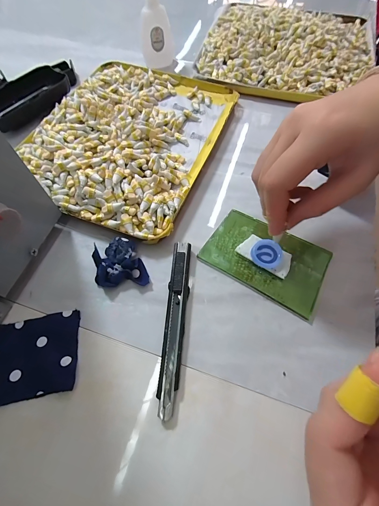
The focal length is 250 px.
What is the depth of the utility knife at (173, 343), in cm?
20.2
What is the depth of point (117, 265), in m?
0.21
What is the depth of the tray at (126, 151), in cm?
28.7
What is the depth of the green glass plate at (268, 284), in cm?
22.8
